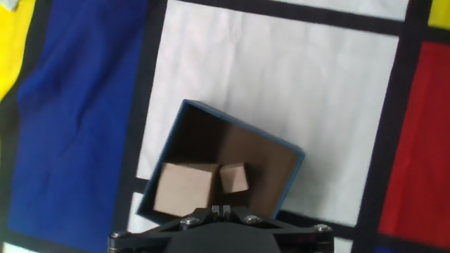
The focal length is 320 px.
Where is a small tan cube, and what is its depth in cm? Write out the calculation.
Position in the image: (233, 176)
Endpoints: (231, 164), (236, 191)
Size in pixels = √((236 - 231)² + (191 - 164)²) = 27 px
Actual size ≈ 3.3 cm
Distance from the camera = focal length · actual size / size in pixels = 320 · 3.3 / 27 = 39.1 cm
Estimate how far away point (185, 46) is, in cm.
42.2
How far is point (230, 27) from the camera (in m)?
0.413
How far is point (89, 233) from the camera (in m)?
0.451
